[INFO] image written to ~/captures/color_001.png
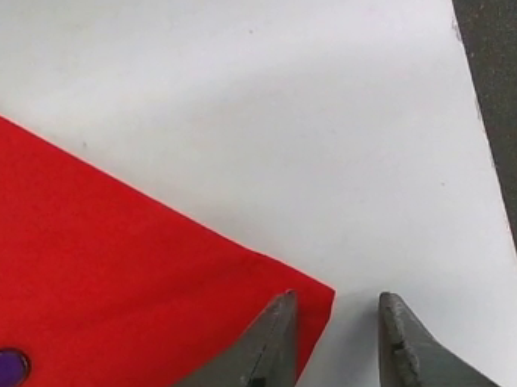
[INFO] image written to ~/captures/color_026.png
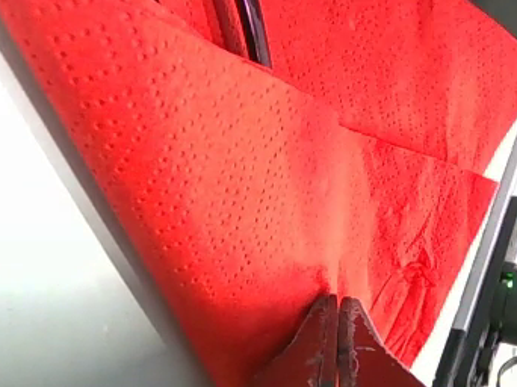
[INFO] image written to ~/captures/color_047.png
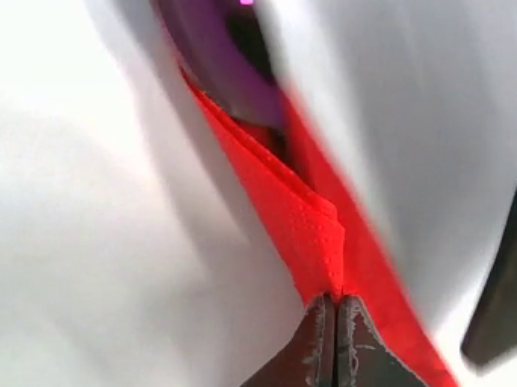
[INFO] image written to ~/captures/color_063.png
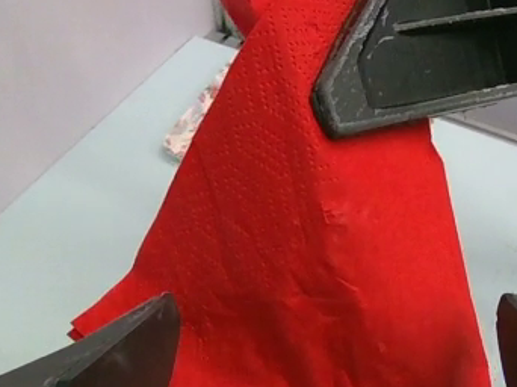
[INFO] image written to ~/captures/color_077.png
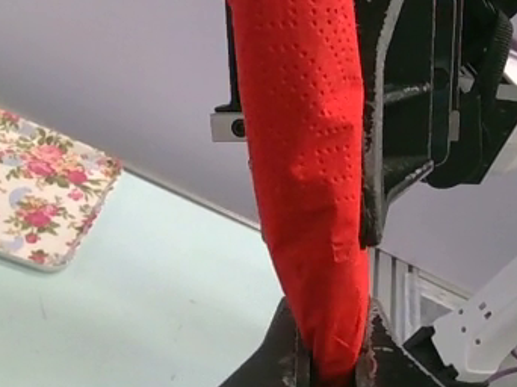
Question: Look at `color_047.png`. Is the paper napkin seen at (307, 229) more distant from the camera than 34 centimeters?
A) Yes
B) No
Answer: B) No

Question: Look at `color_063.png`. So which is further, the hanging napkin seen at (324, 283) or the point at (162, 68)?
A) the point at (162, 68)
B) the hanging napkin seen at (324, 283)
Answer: A) the point at (162, 68)

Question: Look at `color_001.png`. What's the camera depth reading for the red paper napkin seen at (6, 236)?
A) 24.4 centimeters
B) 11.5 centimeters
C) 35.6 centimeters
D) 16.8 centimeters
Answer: D) 16.8 centimeters

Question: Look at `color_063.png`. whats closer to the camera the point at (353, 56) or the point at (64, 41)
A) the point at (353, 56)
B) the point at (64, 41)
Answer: A) the point at (353, 56)

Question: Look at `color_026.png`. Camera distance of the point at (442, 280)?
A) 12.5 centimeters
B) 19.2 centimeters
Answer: B) 19.2 centimeters

